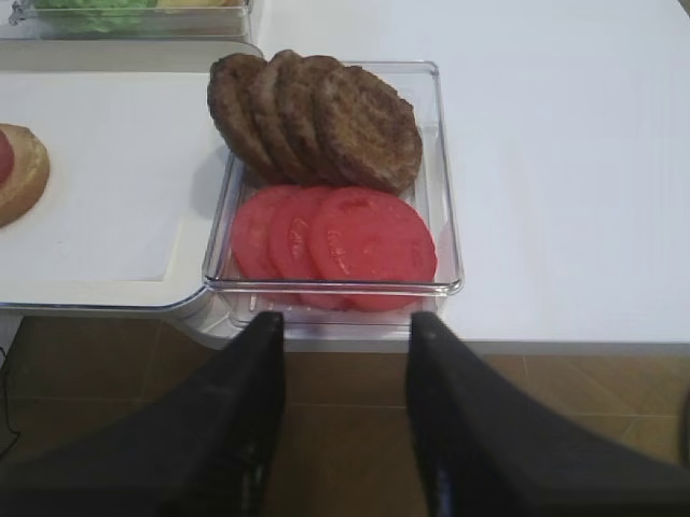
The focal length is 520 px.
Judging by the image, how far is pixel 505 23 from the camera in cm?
49.9

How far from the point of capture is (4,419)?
1036 mm

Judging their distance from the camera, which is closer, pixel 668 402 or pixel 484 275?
pixel 484 275

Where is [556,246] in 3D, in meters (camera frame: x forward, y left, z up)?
(0.341, -0.135, -0.002)

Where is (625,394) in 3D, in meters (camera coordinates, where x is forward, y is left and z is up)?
(1.048, -0.549, -0.301)

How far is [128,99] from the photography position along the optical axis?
16.82 inches

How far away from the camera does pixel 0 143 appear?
0.352 meters

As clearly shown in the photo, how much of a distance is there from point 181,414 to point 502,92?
1.379ft

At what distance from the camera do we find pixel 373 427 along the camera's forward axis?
1.054 m

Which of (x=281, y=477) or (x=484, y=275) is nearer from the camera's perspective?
(x=484, y=275)

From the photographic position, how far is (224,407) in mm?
76

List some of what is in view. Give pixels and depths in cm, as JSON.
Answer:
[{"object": "patty bin", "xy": [444, 206], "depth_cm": 36.1}]

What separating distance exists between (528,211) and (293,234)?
164mm

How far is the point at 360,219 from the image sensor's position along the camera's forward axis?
320 millimetres

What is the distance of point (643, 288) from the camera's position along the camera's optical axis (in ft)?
1.057

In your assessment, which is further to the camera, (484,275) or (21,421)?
(21,421)

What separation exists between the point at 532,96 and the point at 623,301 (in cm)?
19.5

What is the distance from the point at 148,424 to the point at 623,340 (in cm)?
29.4
